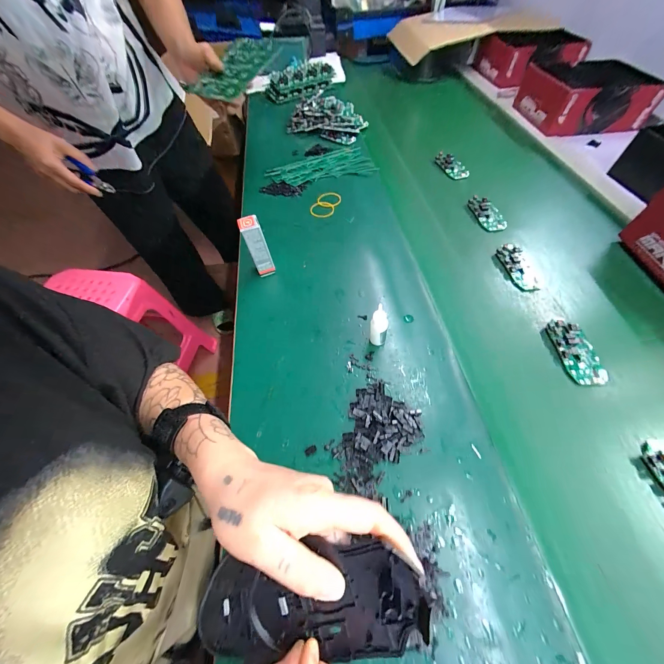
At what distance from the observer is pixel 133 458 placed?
21.9cm

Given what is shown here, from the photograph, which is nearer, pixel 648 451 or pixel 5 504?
pixel 5 504

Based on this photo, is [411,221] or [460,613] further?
[411,221]

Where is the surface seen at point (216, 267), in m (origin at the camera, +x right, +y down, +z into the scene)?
(-0.478, -0.268, 1.174)

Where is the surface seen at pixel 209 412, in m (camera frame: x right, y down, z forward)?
(-0.123, 0.081, 0.286)

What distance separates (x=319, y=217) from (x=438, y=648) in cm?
59.5

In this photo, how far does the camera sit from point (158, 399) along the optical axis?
29.4 centimetres

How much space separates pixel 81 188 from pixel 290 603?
0.818 m

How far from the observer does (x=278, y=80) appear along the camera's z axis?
84.3cm

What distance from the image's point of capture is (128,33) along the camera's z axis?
62.0 cm

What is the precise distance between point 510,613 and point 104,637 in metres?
0.310

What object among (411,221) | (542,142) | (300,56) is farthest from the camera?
(300,56)

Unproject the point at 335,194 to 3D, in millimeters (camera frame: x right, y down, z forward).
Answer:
(7, -285, 587)

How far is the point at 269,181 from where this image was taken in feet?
2.091

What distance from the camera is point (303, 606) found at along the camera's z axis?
0.609 ft

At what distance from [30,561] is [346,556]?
0.574 feet

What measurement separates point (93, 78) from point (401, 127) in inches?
39.71

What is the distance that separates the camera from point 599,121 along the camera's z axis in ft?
2.180

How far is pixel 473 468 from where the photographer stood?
30.3 centimetres

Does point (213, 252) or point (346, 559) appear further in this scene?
point (213, 252)

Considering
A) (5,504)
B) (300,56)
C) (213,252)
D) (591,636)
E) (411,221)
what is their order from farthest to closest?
(213,252), (300,56), (411,221), (591,636), (5,504)

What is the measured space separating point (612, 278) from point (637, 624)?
17.19 inches

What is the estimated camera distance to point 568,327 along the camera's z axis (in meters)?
0.389
